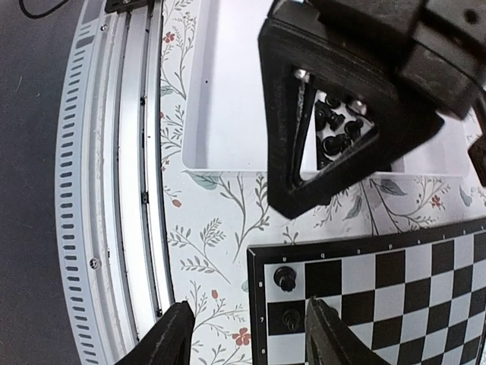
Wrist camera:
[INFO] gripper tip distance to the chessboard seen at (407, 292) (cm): 18.1
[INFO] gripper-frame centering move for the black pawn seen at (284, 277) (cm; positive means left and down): [-3.1, 6.4]
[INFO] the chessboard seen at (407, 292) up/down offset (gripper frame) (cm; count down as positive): 8.4
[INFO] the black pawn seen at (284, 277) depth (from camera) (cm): 19.3
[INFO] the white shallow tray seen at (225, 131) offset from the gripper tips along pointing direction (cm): 16.4
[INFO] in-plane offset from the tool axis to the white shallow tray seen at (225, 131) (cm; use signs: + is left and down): [1.8, -3.0]
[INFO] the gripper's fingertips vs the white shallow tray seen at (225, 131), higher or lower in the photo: lower
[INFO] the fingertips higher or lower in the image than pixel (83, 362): higher
